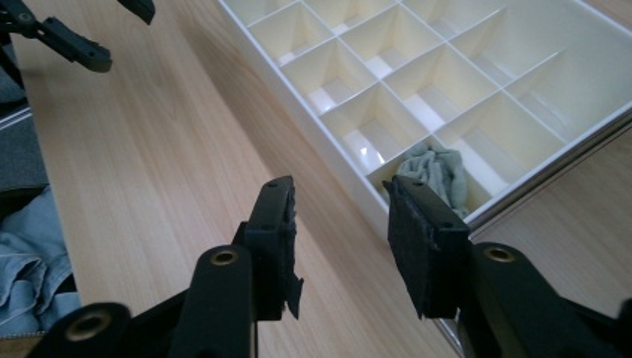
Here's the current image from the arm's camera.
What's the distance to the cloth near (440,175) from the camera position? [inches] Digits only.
8.5
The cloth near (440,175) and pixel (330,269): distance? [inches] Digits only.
4.0
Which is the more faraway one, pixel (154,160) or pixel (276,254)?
pixel (154,160)
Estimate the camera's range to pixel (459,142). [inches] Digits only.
10.5
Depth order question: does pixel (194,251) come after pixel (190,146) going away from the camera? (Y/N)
N
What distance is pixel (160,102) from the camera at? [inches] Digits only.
12.5
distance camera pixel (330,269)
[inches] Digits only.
9.3
